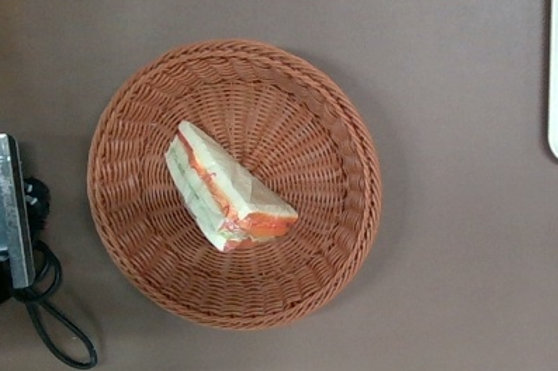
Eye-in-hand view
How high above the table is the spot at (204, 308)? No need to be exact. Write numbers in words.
forty-five millimetres
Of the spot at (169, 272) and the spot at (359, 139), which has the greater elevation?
the spot at (359, 139)
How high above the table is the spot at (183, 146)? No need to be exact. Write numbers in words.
forty-seven millimetres
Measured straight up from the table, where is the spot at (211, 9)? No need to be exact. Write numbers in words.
zero millimetres
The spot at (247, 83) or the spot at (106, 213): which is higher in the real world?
the spot at (106, 213)
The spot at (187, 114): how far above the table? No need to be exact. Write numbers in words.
fifteen millimetres
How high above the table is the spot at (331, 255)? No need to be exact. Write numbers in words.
thirty millimetres
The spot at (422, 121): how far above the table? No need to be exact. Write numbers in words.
zero millimetres
